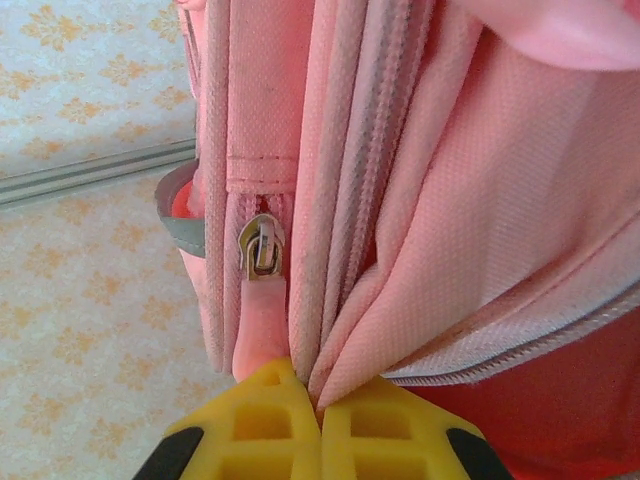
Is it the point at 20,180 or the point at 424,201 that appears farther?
the point at 20,180

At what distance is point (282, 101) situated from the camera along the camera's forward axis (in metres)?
0.08

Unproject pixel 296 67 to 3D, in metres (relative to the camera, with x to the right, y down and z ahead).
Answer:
(-0.005, -0.033, 0.076)

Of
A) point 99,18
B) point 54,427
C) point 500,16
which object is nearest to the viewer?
point 500,16

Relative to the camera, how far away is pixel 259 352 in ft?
0.30

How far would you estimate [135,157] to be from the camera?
2.230ft

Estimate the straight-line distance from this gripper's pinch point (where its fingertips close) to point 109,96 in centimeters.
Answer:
57.7

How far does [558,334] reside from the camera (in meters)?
0.07

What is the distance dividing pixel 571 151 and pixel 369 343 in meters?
0.05

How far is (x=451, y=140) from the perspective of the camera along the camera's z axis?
2.58 inches

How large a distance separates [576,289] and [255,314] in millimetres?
64

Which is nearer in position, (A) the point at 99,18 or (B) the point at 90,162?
(A) the point at 99,18

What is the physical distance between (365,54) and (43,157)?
2.271ft

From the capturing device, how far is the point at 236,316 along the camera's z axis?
0.09m

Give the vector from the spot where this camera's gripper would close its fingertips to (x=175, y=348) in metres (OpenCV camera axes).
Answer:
(-0.241, 0.146, 0.537)

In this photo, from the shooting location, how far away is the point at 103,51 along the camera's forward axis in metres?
0.46

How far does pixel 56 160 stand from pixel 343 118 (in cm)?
69.9

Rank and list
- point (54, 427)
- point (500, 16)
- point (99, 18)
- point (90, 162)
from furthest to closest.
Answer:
1. point (90, 162)
2. point (54, 427)
3. point (99, 18)
4. point (500, 16)

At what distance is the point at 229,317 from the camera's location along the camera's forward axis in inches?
3.61

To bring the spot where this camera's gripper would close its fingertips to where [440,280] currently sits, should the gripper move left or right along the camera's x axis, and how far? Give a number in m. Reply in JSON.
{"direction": "right", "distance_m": 0.020}

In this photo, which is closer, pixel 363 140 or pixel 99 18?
pixel 363 140

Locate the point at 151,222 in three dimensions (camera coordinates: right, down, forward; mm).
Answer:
(-302, -25, 680)

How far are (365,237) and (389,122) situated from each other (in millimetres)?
21

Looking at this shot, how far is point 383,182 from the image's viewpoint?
0.07 m

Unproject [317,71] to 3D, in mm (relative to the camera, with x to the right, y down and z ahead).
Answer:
(-1, -28, 67)

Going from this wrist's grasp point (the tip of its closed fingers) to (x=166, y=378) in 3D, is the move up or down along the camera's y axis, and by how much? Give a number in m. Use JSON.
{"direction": "down", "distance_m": 0.188}

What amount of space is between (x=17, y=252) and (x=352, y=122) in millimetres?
710
